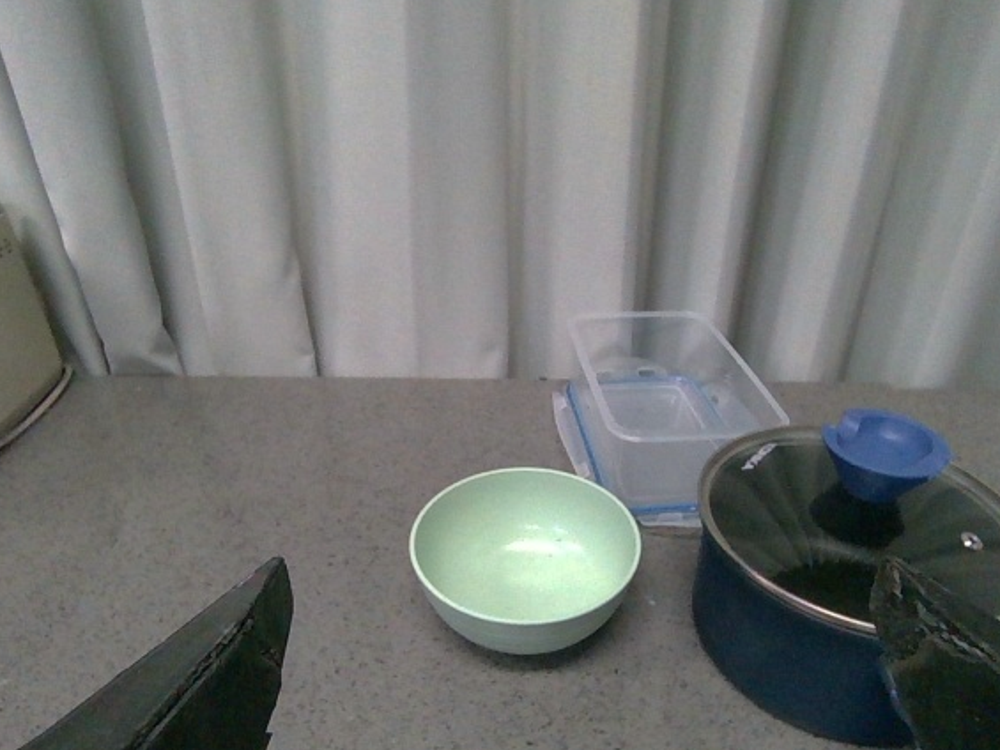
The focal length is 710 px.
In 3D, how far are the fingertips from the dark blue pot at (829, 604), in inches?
10.2 in.

